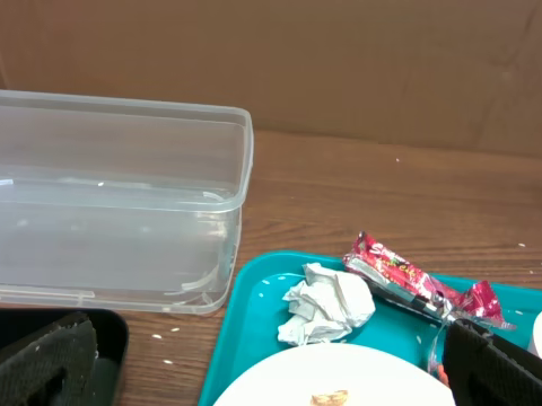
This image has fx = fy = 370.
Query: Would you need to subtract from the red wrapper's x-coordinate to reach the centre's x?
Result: yes
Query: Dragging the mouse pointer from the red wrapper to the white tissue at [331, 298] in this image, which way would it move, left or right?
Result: left
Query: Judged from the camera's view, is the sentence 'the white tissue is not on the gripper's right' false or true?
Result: false
